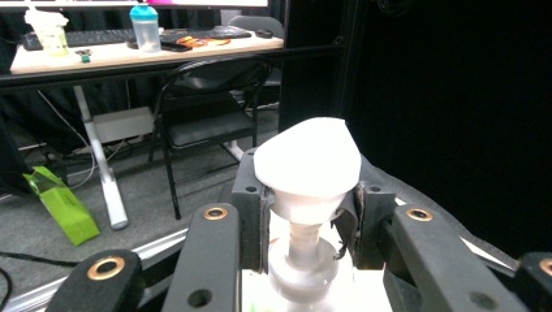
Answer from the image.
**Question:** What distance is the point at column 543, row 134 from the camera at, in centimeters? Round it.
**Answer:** It's roughly 85 cm from the lens.

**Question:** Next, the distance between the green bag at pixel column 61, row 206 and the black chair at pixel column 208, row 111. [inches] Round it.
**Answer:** Roughly 27 in in a straight line.

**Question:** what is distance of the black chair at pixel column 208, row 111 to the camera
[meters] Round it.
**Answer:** Close to 1.29 m.

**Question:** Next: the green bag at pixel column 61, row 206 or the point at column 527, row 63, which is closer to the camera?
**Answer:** The point at column 527, row 63.

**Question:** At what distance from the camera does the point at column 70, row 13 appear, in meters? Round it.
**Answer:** The camera is 1.26 m from the point at column 70, row 13.

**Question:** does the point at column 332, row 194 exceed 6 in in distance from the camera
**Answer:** Nope.

